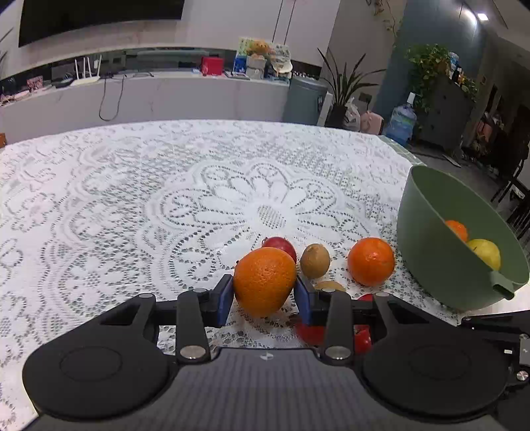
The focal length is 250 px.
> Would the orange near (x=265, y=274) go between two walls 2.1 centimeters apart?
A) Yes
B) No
B
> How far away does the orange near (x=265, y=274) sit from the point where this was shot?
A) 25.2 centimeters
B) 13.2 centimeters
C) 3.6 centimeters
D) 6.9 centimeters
B
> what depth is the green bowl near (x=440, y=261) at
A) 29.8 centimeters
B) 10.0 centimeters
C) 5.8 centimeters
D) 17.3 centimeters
D
